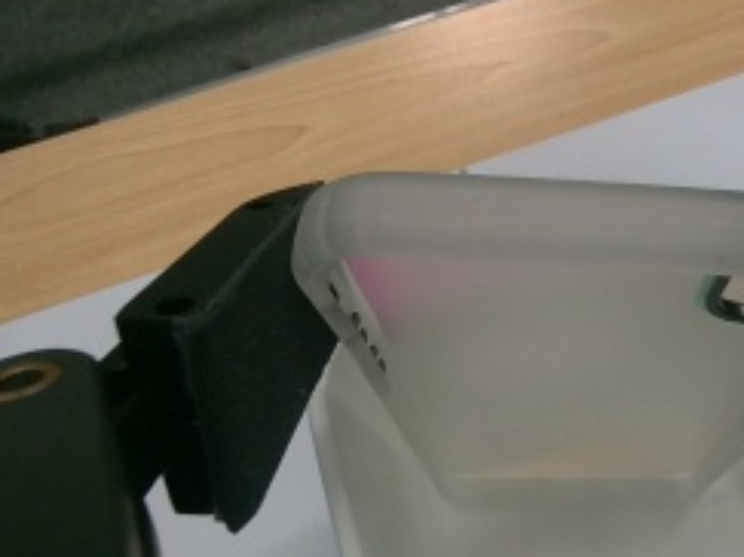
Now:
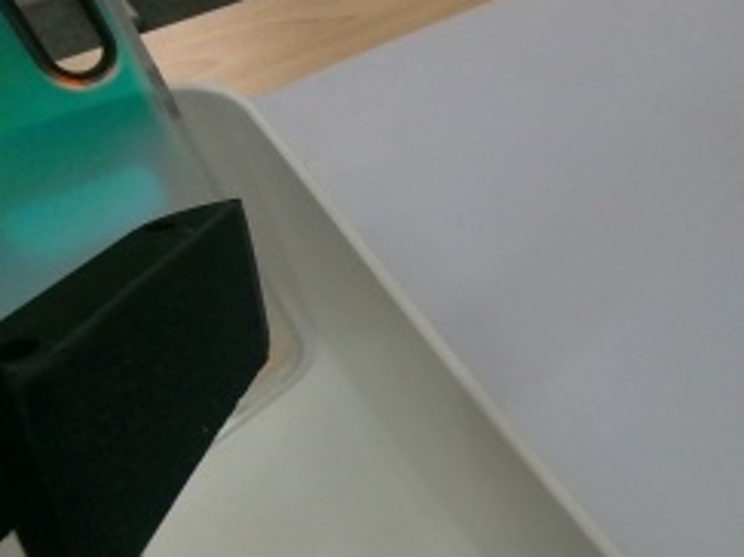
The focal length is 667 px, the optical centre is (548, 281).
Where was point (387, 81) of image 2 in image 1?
out of view
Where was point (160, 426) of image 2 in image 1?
on the gripper
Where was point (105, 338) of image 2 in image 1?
on the gripper
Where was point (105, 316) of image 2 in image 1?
on the gripper
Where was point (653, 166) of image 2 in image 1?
out of view
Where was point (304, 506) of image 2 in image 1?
out of view
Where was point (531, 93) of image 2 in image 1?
out of view
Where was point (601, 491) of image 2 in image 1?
out of view
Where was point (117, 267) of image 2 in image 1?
on the gripper
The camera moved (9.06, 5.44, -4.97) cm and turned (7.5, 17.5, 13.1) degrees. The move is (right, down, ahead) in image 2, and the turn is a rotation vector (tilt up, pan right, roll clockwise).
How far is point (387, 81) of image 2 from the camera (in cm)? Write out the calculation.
In image 1: out of view, so can't triangulate
Depth by eye ≈ 33.8 cm
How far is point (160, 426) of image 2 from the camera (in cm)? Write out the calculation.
In image 1: it moves with the camera, so can't triangulate
Depth by eye ≈ 6.9 cm
